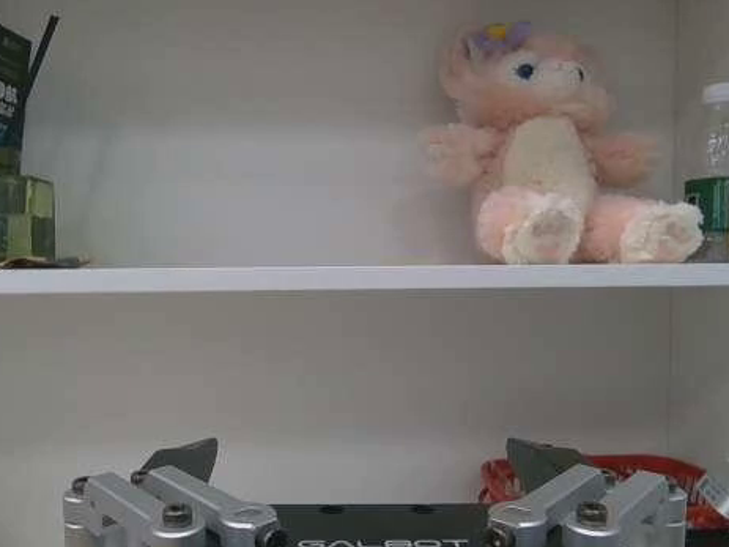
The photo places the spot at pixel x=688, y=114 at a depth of 748 millimeters.
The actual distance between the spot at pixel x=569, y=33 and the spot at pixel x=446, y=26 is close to 147 millimeters.
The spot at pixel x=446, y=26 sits 739 millimeters from the camera.
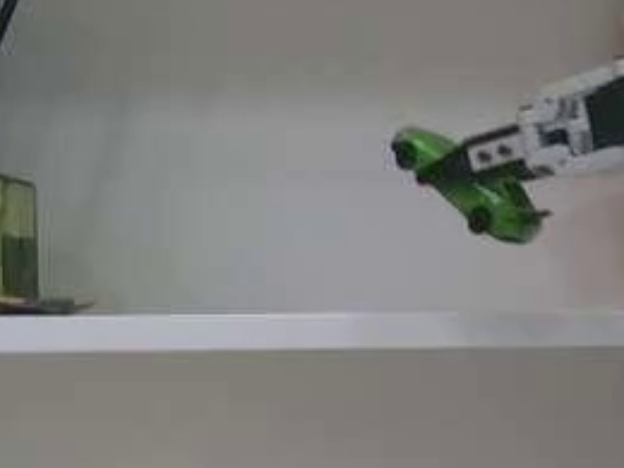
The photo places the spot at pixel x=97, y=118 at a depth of 753 millimeters.
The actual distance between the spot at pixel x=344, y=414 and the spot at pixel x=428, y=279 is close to 121 millimeters.
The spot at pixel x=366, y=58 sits 738 millimeters from the camera.
